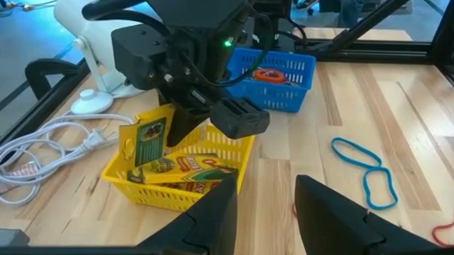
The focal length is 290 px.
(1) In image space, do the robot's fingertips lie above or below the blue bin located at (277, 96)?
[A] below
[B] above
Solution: [A]
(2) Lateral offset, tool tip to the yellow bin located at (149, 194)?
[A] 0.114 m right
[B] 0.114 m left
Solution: [B]
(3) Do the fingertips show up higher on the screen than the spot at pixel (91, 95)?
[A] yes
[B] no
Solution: [B]
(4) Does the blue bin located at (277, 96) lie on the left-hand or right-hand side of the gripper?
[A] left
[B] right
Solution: [B]
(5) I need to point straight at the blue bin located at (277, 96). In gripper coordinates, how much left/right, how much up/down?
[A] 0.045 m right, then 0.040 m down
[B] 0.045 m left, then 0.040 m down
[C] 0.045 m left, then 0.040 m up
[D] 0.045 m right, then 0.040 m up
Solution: [A]
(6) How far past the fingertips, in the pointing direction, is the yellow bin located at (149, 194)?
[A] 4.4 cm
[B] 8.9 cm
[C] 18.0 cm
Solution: [C]
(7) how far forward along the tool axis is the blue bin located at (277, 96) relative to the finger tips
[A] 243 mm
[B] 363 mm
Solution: [B]
